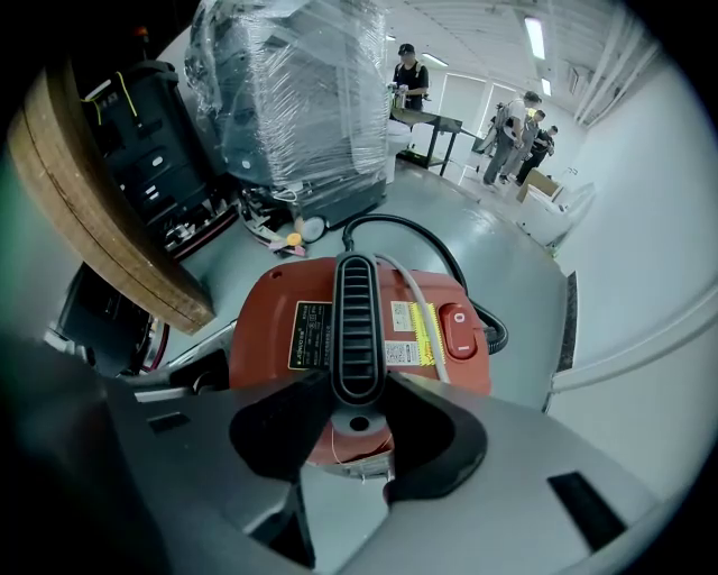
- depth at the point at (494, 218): 104.5 cm
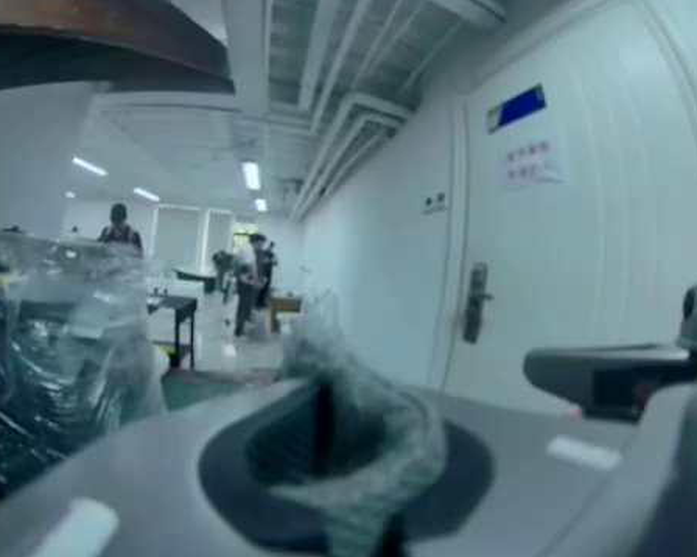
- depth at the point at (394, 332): 157.7 cm
